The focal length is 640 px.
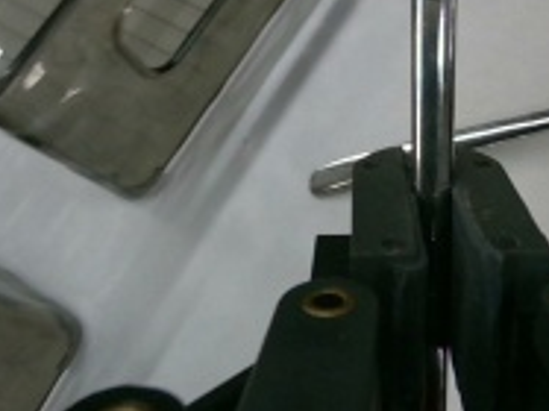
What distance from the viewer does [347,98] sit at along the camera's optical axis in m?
0.208

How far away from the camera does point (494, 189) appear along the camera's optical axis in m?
0.085

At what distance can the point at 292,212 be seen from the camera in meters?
0.203

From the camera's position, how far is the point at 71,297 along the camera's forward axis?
218 mm

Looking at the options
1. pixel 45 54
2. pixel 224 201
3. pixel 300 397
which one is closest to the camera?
pixel 300 397

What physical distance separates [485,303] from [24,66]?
0.121 meters

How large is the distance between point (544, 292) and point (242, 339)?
0.451 feet

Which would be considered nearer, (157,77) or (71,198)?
(157,77)

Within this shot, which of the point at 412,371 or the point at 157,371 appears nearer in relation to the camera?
the point at 412,371

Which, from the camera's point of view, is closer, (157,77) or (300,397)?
(300,397)

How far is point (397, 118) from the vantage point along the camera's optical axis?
0.658 ft

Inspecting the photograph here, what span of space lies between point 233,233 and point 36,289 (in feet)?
0.223

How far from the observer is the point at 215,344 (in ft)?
0.650

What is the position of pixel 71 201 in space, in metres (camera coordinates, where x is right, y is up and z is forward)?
(-0.067, 0.002, 0.228)

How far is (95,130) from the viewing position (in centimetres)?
18.3

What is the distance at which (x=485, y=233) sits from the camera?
2.93 inches

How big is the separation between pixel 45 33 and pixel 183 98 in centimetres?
5.9

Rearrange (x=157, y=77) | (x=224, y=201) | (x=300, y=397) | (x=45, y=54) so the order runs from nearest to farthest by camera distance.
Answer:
(x=300, y=397) → (x=45, y=54) → (x=157, y=77) → (x=224, y=201)

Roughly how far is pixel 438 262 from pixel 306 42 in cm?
14.8

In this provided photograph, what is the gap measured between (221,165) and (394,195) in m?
0.134

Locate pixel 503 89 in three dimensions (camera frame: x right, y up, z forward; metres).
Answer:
(0.073, 0.037, 0.192)

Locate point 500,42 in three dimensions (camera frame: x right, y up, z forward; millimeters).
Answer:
(74, 53, 197)

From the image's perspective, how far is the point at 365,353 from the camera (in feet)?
0.206
